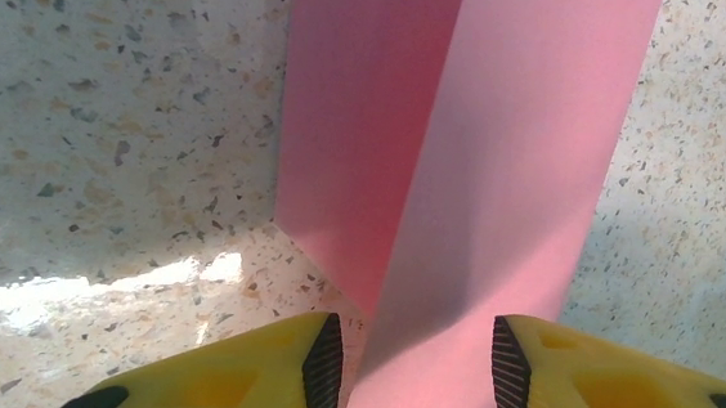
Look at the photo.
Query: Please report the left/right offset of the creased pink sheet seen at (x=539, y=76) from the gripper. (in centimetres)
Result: right 2.3 centimeters
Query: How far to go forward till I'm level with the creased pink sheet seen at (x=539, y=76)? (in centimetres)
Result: 2.7 centimeters
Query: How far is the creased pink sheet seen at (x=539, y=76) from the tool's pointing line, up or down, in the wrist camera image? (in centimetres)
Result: up 4.2 centimeters
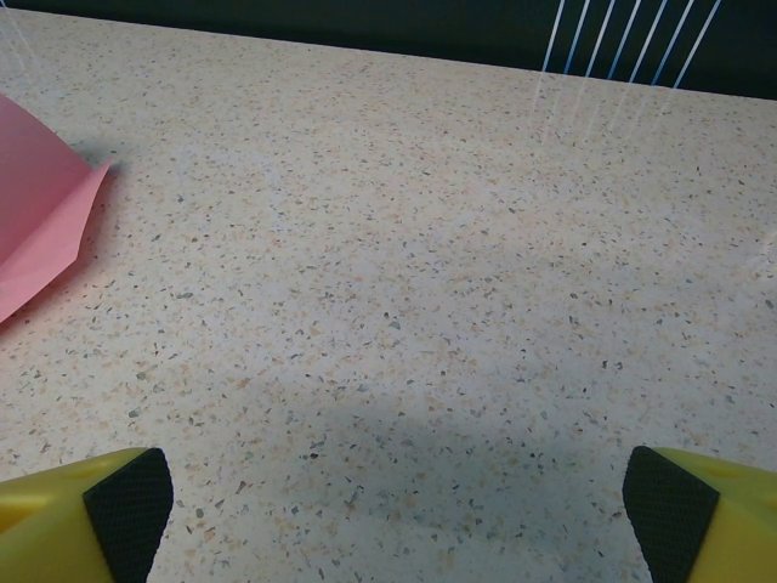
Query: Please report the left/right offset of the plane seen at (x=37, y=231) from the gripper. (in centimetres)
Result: left 18.3 centimeters
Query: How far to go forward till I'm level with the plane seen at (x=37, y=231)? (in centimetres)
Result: 16.2 centimeters
